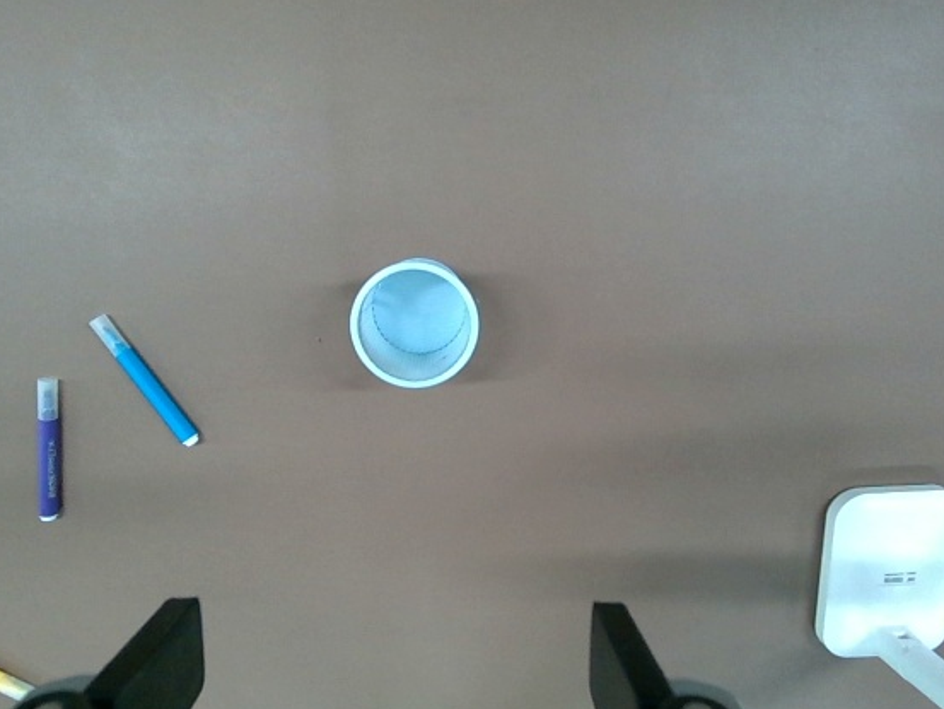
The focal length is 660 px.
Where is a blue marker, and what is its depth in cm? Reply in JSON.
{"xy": [164, 405], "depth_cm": 56.9}
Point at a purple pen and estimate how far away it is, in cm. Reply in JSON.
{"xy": [46, 385], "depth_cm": 56.8}
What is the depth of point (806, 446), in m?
0.588
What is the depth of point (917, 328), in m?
0.564
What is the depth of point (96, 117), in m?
0.523
